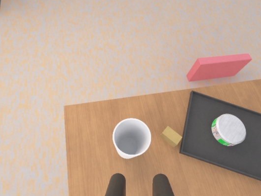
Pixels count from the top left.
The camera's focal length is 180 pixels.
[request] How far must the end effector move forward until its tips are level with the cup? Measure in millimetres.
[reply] 345 millimeters
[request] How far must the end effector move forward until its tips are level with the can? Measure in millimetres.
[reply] 358 millimeters
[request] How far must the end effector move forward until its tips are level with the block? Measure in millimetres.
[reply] 336 millimeters
